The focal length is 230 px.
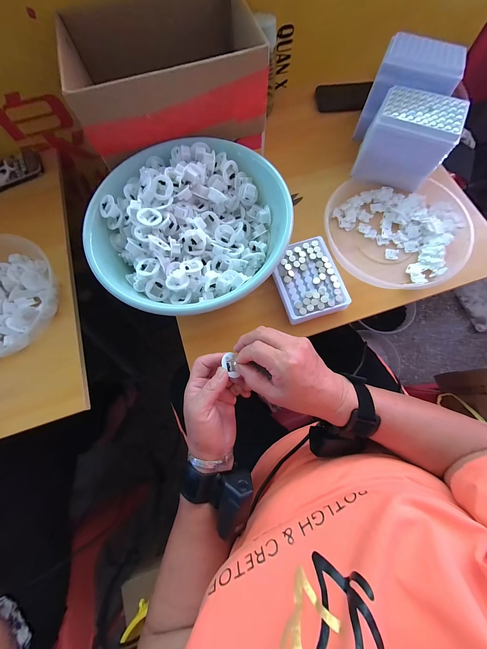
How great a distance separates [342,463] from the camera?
29.7 cm

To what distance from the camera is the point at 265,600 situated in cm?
18.2

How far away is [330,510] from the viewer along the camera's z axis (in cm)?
21.4

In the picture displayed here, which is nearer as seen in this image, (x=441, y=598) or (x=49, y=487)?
(x=441, y=598)

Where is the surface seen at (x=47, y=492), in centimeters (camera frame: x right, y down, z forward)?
(-45.9, 39.4, 52.8)

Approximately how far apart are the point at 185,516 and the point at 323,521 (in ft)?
0.572

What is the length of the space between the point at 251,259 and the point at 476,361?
107.2 centimetres

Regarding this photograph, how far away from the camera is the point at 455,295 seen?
96.9 cm

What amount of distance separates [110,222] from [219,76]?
0.282m

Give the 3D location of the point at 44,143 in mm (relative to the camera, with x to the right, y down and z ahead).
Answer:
(-494, -450, 559)

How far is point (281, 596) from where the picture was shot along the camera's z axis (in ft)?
0.592

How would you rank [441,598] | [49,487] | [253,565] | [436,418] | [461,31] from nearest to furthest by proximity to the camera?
1. [441,598]
2. [253,565]
3. [436,418]
4. [49,487]
5. [461,31]

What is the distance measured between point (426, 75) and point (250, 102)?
12.86 inches

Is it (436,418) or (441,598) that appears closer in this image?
(441,598)

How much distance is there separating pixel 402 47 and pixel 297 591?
78.8 cm

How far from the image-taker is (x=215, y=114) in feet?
1.244

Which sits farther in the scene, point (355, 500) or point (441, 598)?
point (355, 500)

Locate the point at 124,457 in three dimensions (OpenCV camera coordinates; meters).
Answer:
(-0.479, 0.535, 0.908)

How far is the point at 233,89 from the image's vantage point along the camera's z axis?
356 millimetres

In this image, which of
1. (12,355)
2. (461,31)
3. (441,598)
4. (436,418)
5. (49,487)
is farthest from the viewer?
(461,31)

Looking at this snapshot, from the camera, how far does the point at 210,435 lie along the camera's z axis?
0.274 m

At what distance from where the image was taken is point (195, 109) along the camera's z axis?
0.368m

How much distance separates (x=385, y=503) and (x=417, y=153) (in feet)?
1.775
